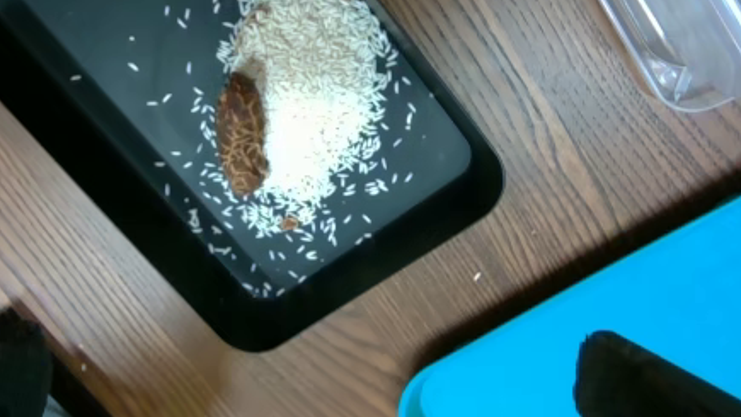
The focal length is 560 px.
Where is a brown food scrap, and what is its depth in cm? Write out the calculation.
Position in the image: (239, 111)
Opposite edges: (236, 72), (246, 194)
Size in pixels = √((246 − 236)² + (194 − 72)²) = 122 px
True size ≈ 6.7 cm
Distance from the camera = focal length × true size ÷ size in pixels = 560 × 6.7 ÷ 122 = 30.8 cm
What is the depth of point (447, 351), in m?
0.350
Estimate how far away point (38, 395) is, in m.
0.093
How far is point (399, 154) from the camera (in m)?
0.310
